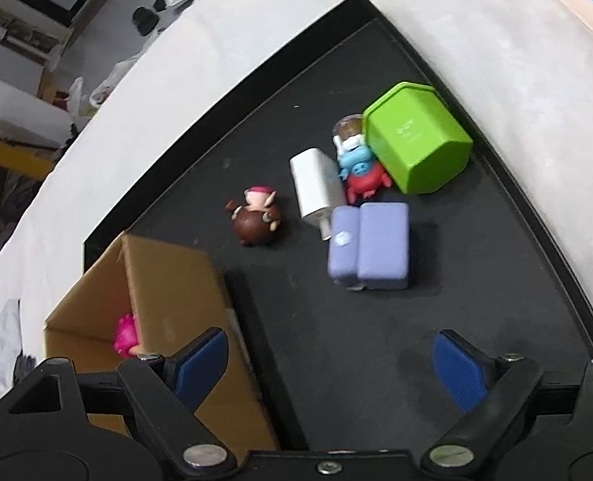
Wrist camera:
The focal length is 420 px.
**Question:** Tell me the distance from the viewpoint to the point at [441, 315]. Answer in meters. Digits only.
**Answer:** 0.228

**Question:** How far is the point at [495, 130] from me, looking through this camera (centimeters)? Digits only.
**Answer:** 23.3

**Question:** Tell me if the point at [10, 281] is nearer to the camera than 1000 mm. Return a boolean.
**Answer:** true

